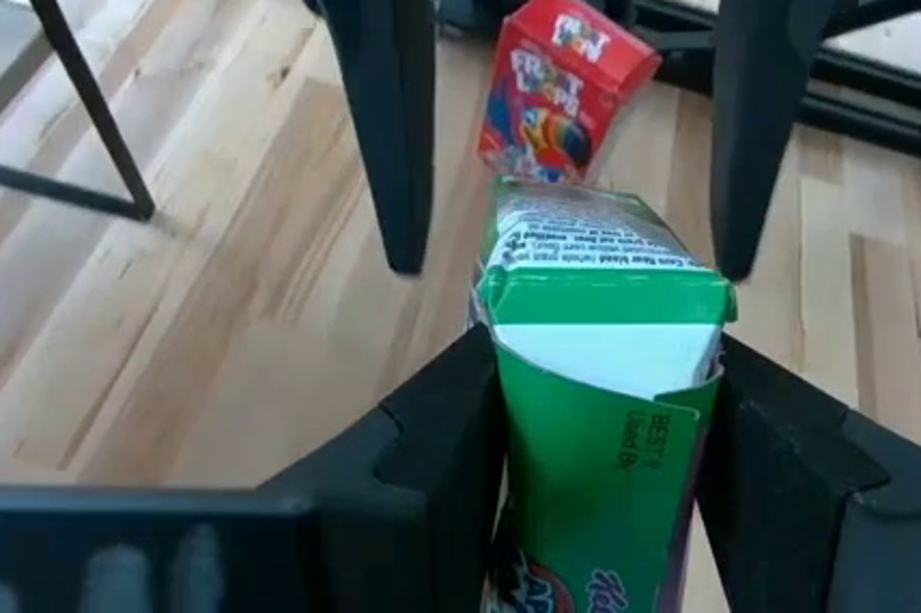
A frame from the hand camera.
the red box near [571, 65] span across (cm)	7.3
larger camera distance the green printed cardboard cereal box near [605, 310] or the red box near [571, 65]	red box
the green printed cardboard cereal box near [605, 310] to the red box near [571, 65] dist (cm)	28.5
